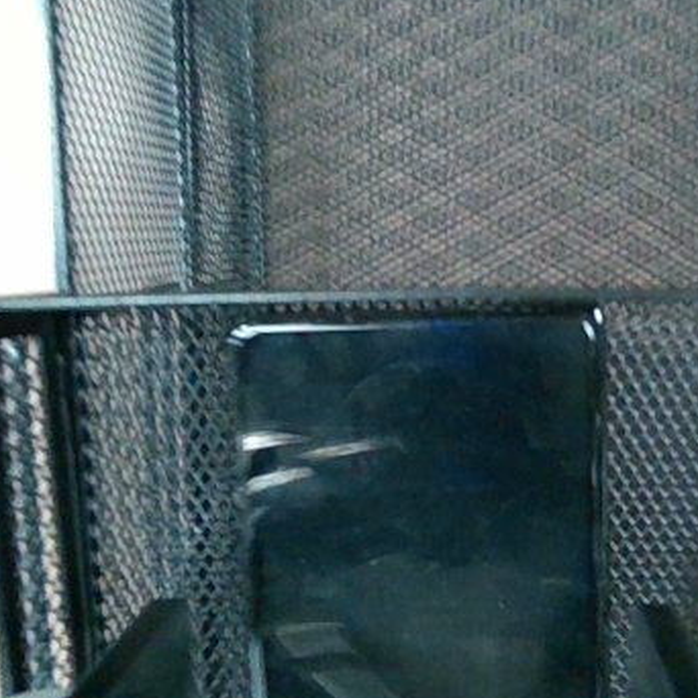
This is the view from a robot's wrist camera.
the slim black phone position wrt fingertips:
0.1 centimetres to the right, 1.8 centimetres up, 0.3 centimetres back
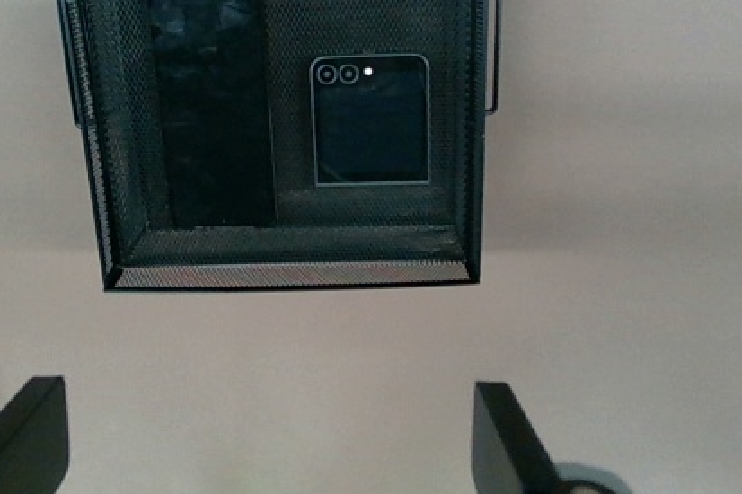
the folded phone position wrt fingertips:
4.3 centimetres to the right, 4.5 centimetres up, 27.2 centimetres forward
